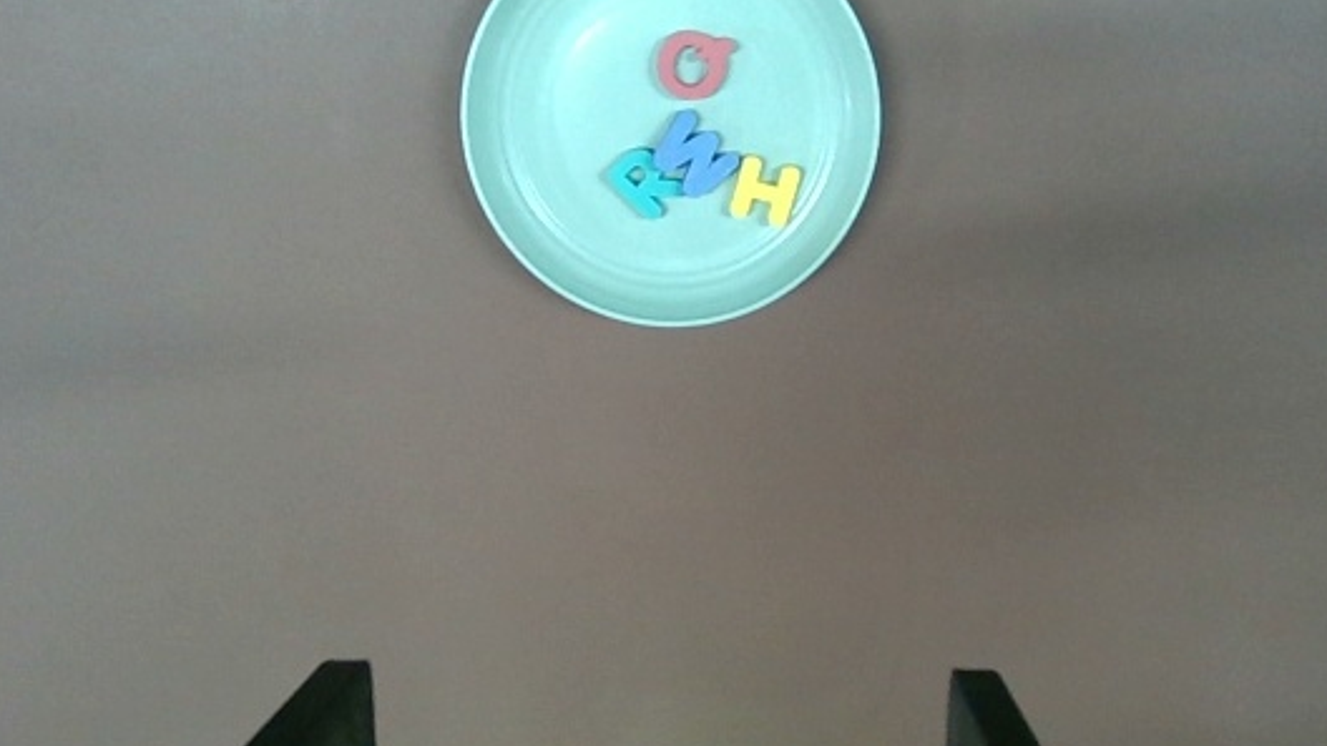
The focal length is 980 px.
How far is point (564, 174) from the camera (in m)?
0.492
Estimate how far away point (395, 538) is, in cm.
56.9
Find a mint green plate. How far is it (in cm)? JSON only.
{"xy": [561, 99], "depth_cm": 48.0}
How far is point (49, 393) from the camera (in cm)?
52.6
